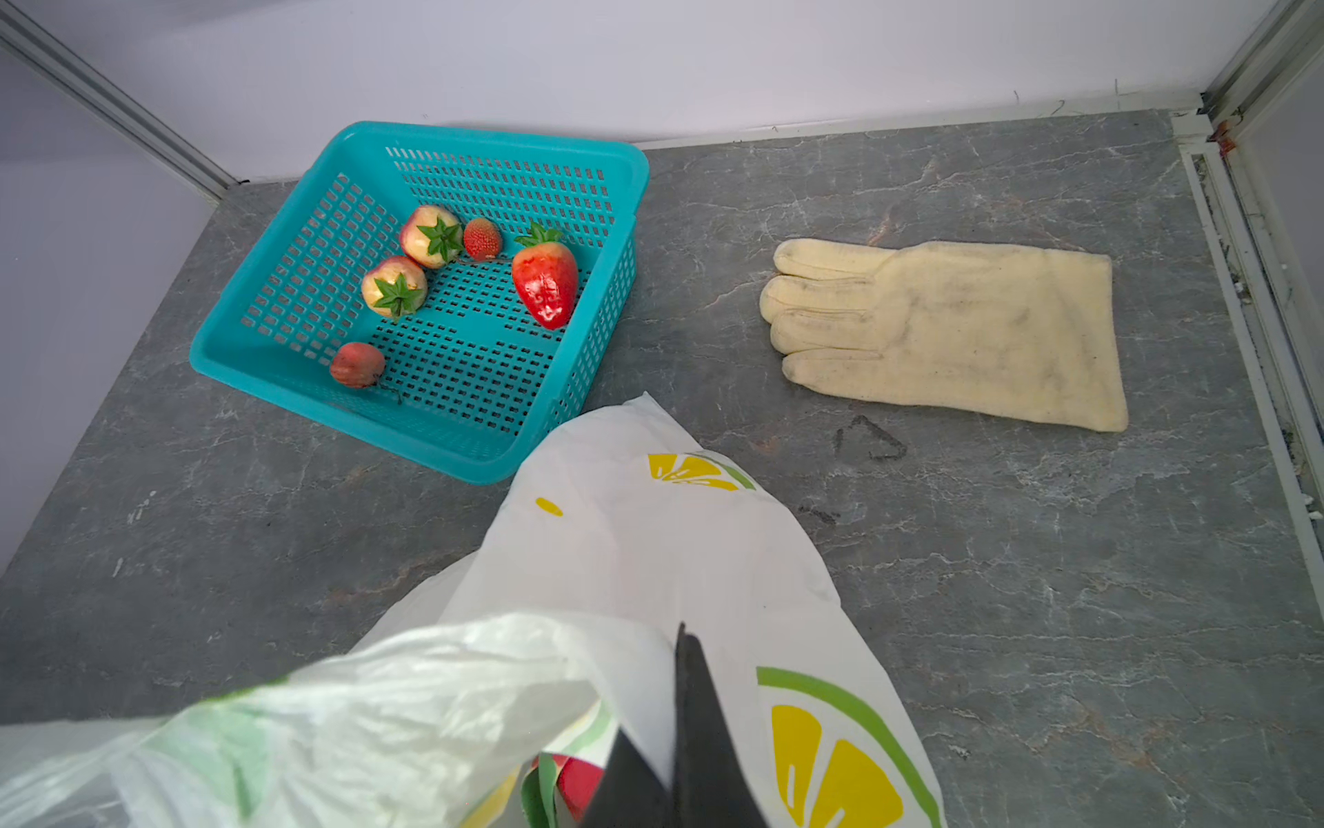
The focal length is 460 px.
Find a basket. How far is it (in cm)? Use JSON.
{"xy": [502, 143], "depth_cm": 39.9}
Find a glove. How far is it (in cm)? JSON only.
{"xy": [988, 330], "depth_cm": 34.5}
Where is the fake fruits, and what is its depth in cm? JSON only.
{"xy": [545, 283], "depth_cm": 41.2}
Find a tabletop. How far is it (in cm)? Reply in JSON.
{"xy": [1004, 573], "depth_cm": 29.6}
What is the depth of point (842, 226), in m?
0.415
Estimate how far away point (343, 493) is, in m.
0.434
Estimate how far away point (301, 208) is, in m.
0.440
